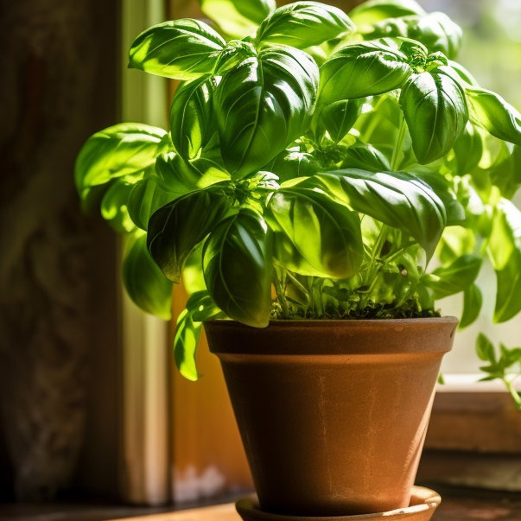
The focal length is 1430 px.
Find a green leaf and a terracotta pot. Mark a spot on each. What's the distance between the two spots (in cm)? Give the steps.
Green leaf: pixel (387, 200), depth ≈ 80.4 cm
Terracotta pot: pixel (332, 409), depth ≈ 86.4 cm
Difference in the image plane ≈ 13.0 cm
Depth difference = 86.4 - 80.4 = 6.0 cm
Straight-line distance = √(difference in the image plane² + depth difference²) = √(13.0² + 6.0²) = 14.3 cm
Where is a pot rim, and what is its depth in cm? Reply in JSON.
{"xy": [332, 336], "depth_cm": 85.4}
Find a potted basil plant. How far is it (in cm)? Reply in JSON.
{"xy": [318, 222], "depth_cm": 81.1}
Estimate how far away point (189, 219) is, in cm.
81.9
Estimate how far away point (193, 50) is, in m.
0.882
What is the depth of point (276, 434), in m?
0.872
